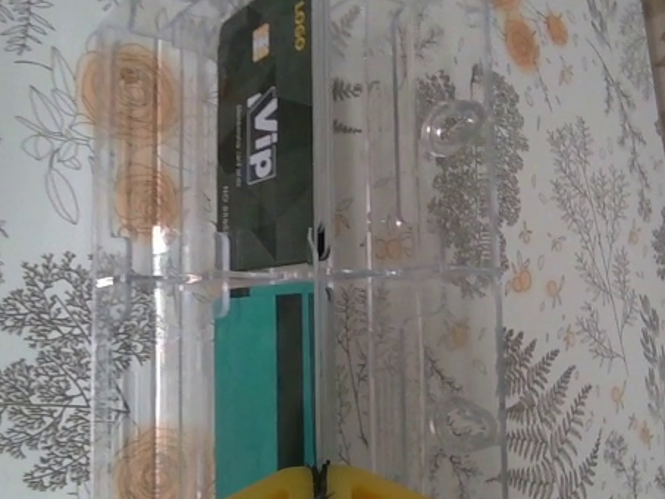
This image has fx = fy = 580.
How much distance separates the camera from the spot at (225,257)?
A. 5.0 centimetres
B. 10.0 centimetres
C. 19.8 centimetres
C
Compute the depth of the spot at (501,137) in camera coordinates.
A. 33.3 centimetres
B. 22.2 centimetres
A
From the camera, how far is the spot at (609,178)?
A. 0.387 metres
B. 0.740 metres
A
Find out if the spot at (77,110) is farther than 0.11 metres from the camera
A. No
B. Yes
B
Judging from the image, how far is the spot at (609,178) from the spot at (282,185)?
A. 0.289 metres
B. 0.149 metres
A
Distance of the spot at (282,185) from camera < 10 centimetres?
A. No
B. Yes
A
